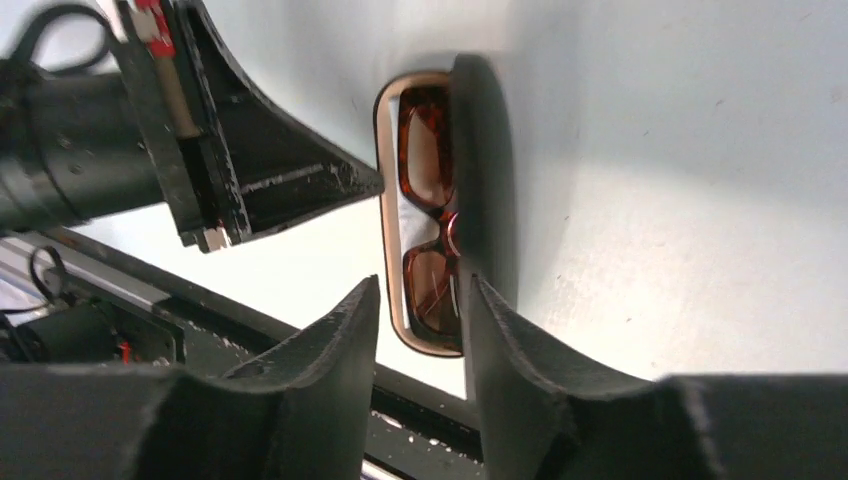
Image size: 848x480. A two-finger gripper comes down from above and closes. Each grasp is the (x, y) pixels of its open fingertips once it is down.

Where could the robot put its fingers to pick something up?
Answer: [[379, 220], [512, 221]]

